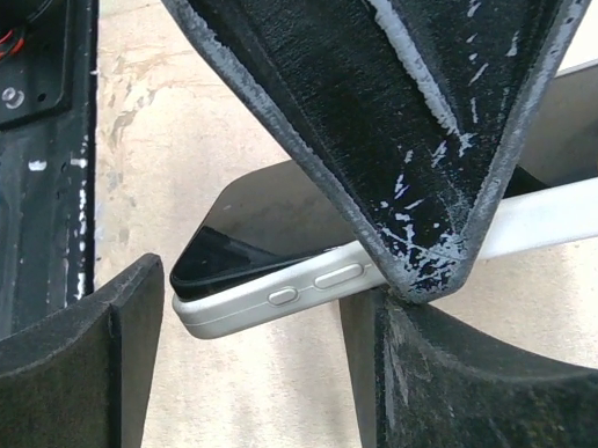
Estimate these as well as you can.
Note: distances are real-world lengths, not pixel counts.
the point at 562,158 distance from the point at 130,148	9 inches
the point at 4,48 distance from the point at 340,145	13 inches
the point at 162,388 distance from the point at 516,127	8 inches
